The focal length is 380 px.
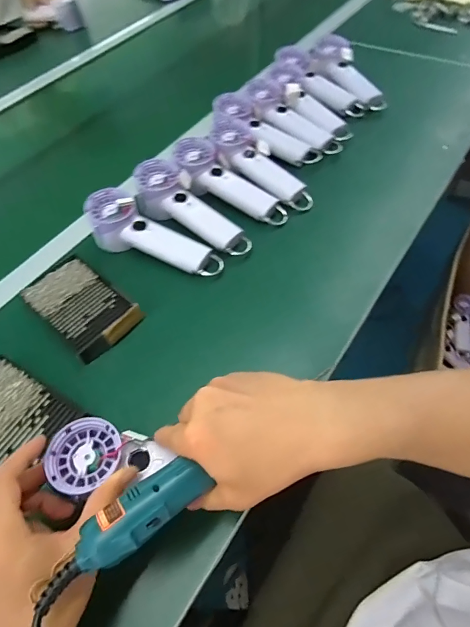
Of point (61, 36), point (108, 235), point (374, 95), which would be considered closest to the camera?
point (108, 235)

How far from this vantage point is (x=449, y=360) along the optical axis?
1.184m

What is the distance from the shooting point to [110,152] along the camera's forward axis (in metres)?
1.245

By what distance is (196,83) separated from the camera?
1.260m

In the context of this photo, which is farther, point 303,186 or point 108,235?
point 303,186

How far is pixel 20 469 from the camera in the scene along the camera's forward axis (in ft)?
0.955

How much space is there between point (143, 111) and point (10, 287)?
36.11 inches

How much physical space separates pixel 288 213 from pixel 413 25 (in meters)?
0.745

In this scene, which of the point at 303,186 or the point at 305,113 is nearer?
the point at 303,186

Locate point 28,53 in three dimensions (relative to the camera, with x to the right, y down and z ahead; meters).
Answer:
(-0.544, -0.686, 1.013)

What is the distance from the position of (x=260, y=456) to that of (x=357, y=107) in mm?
665

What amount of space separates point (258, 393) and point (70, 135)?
118.1 cm

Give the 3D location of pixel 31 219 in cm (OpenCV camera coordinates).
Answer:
(-59.0, -27.2, 111.7)

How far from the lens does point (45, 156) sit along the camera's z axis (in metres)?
1.125

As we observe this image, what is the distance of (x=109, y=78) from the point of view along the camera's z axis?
3.796 feet

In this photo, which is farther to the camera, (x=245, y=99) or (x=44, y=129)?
(x=44, y=129)

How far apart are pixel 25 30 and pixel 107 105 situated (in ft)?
0.839

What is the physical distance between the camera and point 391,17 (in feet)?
3.105

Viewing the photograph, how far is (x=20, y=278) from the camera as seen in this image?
0.580 meters

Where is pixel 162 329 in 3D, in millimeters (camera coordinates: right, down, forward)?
(-107, 23, 572)

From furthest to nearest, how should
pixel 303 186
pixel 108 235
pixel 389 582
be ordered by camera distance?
pixel 303 186 → pixel 108 235 → pixel 389 582

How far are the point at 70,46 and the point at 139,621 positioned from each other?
1302 millimetres

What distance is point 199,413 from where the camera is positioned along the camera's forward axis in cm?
26.8
